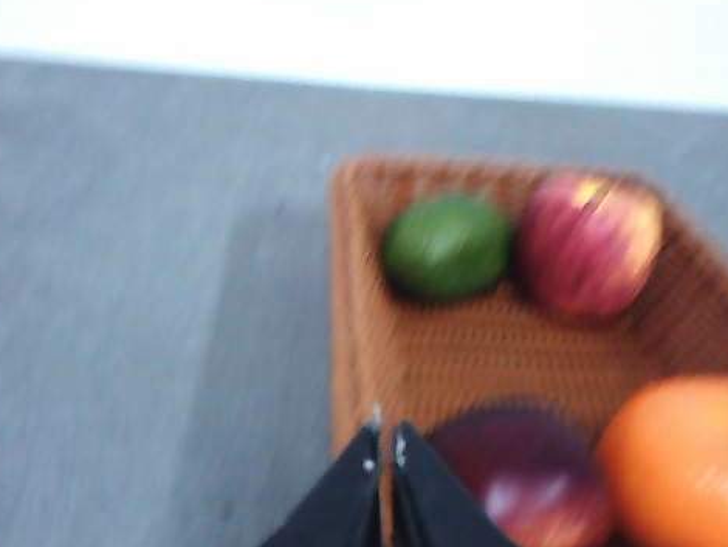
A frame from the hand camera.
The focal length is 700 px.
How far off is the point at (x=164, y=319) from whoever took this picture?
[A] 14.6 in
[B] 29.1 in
[A] 14.6 in
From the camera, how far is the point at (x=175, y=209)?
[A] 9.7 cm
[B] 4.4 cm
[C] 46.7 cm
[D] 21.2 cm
[C] 46.7 cm
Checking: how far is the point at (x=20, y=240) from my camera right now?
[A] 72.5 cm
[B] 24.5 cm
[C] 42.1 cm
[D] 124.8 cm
[C] 42.1 cm
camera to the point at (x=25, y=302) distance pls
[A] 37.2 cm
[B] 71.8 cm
[A] 37.2 cm
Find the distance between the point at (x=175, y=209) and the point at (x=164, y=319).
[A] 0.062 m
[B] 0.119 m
[B] 0.119 m
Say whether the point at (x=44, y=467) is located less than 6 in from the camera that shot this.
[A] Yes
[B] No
[B] No
